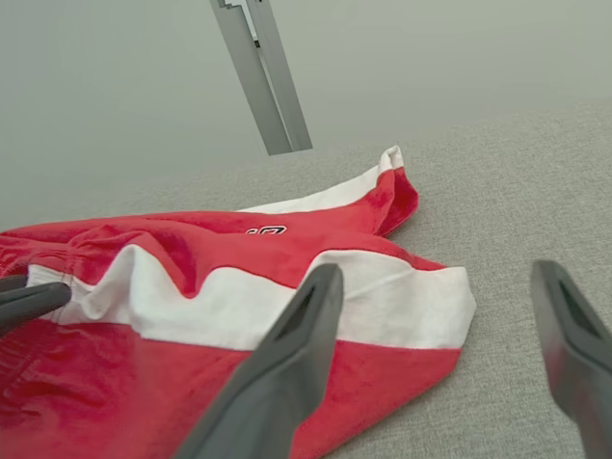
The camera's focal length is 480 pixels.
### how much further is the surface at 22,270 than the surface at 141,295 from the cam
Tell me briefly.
The extra depth of the surface at 22,270 over the surface at 141,295 is 78 mm.

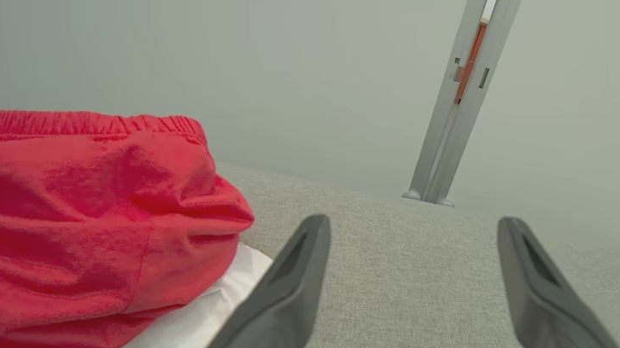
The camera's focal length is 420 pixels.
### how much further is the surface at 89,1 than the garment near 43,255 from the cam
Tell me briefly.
The extra depth of the surface at 89,1 over the garment near 43,255 is 522 mm.

